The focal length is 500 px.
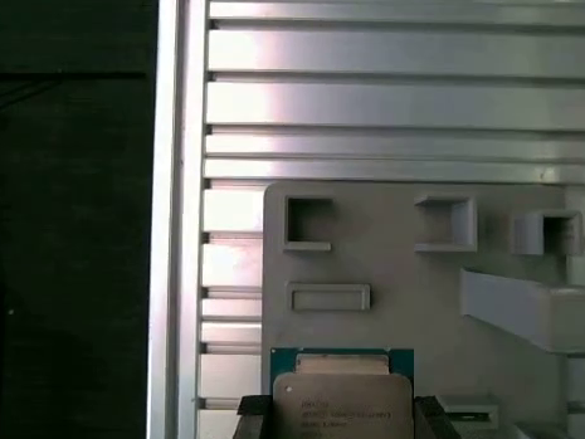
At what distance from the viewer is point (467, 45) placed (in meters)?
0.366

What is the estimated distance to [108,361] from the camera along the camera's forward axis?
1.186 metres

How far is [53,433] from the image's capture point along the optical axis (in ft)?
3.892

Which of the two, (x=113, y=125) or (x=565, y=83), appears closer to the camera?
(x=565, y=83)

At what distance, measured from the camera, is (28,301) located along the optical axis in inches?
47.42

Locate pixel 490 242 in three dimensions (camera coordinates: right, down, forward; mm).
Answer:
(142, 16, 353)

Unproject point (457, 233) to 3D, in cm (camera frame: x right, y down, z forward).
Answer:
(11.4, 1.0, 34.0)

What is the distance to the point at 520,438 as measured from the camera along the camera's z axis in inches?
13.14

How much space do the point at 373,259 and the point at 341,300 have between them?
38 millimetres

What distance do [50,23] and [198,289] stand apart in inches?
45.69

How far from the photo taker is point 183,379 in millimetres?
362

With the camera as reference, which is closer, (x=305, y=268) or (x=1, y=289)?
(x=305, y=268)

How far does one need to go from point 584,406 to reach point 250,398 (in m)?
0.312

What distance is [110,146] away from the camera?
47.83 inches

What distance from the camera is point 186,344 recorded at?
0.363 metres

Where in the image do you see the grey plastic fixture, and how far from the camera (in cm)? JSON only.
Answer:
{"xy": [414, 278], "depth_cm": 35.3}

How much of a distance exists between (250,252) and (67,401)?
1.044 metres

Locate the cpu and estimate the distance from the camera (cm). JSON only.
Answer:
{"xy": [341, 434], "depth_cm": 14.9}

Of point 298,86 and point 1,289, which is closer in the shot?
point 298,86
